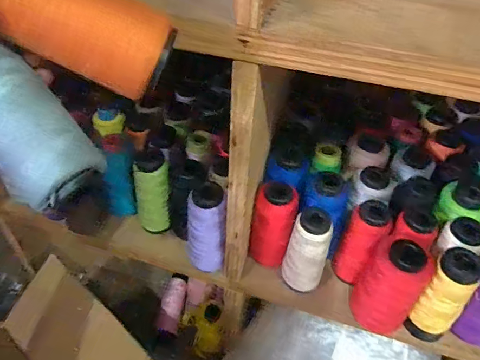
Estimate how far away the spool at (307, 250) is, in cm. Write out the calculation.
Opposite edges: (319, 209), (295, 291)
Actual span ≈ 9.2 cm
Apparent span = √((319 - 295)² + (291 - 209)²) = 85 px
Focal length ≈ 370 px
Depth = focal length · actual span / apparent span = 370 · 9.2 / 85 = 40.0 cm
